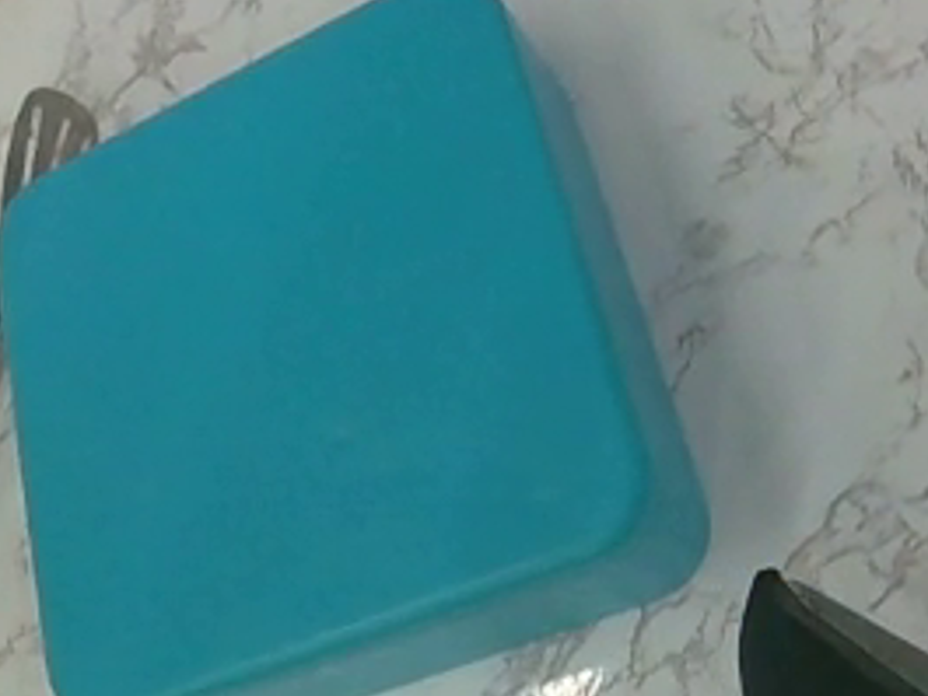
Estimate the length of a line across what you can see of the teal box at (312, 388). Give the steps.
Real size ≈ 18.8 cm
Endpoints: (213, 85), (407, 680)
Size in pixels = sqrt((407 - 213)^2 + (680 - 85)^2) = 626 px
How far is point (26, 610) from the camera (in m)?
0.485
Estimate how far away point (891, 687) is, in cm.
10.7
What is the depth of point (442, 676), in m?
0.406
